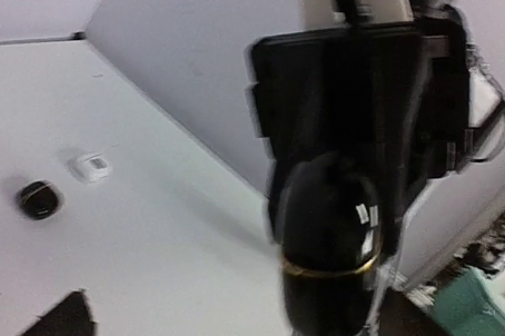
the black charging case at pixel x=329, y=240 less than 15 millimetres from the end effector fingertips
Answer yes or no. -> No
